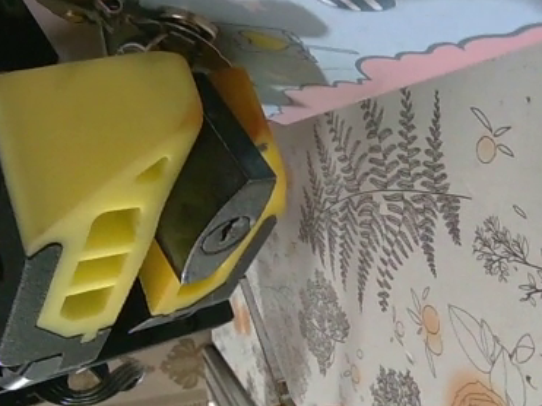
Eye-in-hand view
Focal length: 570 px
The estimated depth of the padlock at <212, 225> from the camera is 0.107 m.
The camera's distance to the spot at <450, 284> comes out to 0.183 m.
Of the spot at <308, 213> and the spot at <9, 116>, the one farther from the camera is the spot at <308, 213>.
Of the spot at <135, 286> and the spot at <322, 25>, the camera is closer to the spot at <322, 25>.
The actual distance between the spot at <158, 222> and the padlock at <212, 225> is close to 0.013 m.
